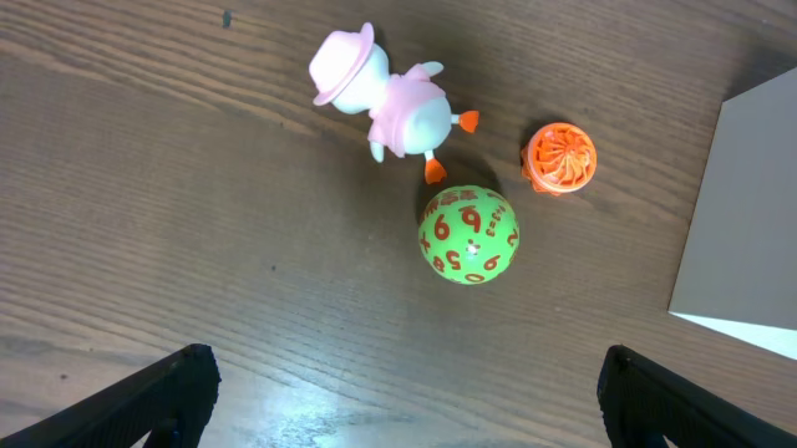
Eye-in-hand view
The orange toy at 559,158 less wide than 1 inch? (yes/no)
no
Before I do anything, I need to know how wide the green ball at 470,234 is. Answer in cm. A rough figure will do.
6 centimetres
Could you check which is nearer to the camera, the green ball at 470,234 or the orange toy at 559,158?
the green ball
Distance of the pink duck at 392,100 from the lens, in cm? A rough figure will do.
28 centimetres
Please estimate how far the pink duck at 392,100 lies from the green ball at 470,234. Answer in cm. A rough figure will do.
11 centimetres
